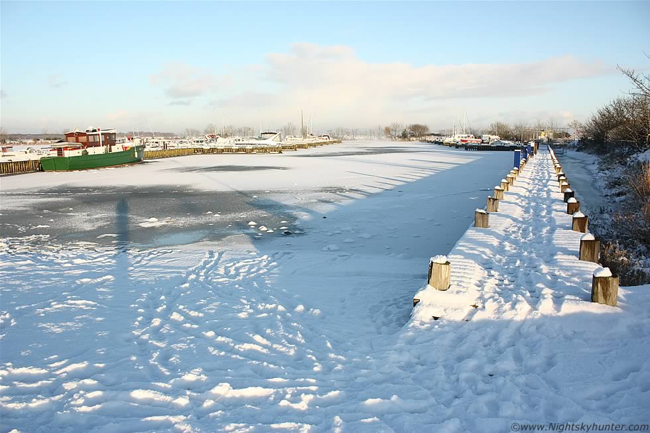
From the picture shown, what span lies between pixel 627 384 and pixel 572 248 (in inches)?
167

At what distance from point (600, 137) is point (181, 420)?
158 ft

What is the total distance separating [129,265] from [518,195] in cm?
1118

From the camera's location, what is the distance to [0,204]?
55.3ft

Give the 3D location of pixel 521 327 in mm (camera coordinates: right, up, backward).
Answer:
(2065, -1170, -4895)

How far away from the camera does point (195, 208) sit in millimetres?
15336

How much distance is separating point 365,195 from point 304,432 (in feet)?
47.9

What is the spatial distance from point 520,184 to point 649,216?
6.88 metres

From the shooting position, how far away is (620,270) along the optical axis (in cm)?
727

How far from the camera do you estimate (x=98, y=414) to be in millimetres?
3846

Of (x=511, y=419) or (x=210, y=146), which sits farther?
(x=210, y=146)

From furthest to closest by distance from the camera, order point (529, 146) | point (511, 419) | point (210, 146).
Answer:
point (210, 146), point (529, 146), point (511, 419)

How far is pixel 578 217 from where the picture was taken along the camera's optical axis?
862 cm

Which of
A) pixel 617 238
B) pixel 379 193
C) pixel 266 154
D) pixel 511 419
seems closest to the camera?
pixel 511 419

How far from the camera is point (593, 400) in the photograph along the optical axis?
3.63m

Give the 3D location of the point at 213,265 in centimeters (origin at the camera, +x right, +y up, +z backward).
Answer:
(-208, -92, -873)

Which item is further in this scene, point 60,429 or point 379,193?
point 379,193

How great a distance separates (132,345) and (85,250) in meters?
5.53

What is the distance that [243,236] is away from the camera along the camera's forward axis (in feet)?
36.7

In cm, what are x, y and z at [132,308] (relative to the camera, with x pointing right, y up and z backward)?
(-269, -129, -650)

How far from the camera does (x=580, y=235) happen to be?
8438 mm

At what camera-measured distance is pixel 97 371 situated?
463cm

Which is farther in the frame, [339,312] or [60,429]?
[339,312]
